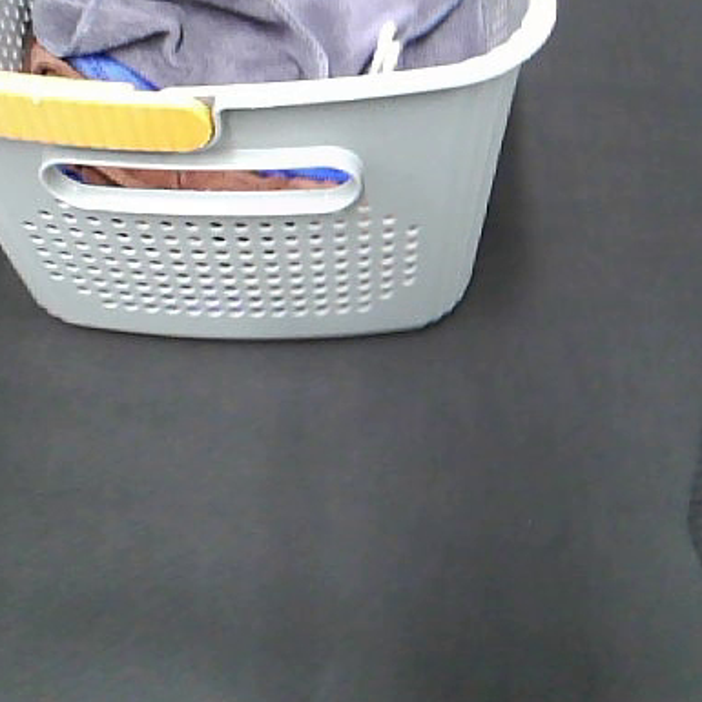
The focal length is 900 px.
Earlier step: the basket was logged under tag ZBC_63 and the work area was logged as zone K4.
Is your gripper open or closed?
Can't tell; it's not clearly in view.
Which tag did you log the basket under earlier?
I logged the basket under tag ZBC_63.
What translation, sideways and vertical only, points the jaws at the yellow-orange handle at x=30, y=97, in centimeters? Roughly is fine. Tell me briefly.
About 10 centimeters to the left and 1 centimeter up.
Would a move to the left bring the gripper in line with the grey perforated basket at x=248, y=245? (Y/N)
Y
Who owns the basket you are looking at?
I can't tell who owns the basket from a photo.
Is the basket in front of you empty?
No, there is fabric inside it.
